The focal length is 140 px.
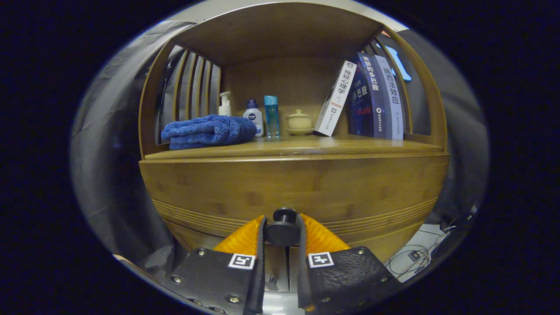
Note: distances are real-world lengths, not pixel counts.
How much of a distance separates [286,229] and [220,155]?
4.57 inches

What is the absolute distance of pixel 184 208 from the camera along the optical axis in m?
0.176

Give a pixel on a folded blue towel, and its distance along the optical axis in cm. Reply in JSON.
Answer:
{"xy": [208, 131], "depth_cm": 21.2}

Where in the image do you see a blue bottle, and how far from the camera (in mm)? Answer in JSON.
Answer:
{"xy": [271, 116], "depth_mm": 397}

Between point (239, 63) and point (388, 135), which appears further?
point (239, 63)

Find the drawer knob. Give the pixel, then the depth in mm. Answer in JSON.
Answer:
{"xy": [283, 227], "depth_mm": 114}

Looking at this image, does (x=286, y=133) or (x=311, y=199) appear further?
(x=286, y=133)

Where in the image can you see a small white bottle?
[253, 117]

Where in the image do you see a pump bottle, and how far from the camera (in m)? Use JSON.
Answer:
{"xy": [225, 103], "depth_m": 0.404}

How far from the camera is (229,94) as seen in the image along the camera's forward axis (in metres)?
0.395

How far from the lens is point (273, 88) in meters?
0.451

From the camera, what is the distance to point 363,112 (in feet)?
0.989

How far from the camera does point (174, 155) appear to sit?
0.167m

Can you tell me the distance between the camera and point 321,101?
447mm

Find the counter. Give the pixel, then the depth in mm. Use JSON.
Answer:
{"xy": [306, 147], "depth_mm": 144}

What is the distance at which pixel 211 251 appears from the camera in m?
0.064

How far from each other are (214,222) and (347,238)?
0.188 metres

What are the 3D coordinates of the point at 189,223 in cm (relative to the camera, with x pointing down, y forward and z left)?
(11.7, 18.3, 16.0)

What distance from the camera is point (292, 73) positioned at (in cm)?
42.8

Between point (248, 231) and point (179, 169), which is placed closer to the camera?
point (248, 231)

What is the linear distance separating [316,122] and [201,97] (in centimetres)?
37.8

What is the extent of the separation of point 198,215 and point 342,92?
402 mm

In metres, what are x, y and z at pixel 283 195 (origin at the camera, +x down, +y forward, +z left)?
(0.039, 0.148, 0.000)
